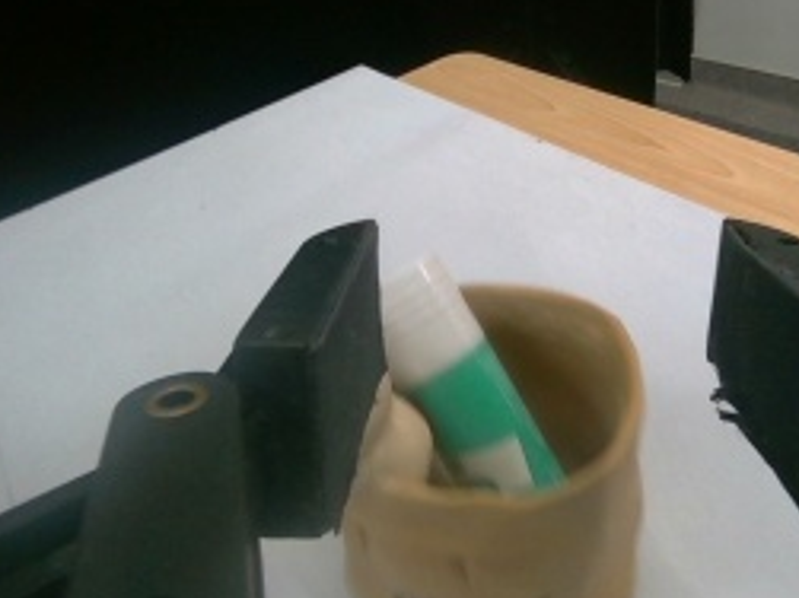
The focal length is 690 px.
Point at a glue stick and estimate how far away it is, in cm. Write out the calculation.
Pixel: (447, 370)
Endpoints: (426, 409), (500, 366)
Size in pixels = √((500 − 426)² + (409 − 366)²) = 86 px
Real size ≈ 2.0 cm
Distance = focal length × real size ÷ size in pixels = 690 × 2.0 ÷ 86 = 16.0 cm
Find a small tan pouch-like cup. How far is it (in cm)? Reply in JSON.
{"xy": [459, 551], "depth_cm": 14.2}
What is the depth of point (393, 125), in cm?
44.3
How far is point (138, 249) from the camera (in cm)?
36.6
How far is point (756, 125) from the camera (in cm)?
158.7
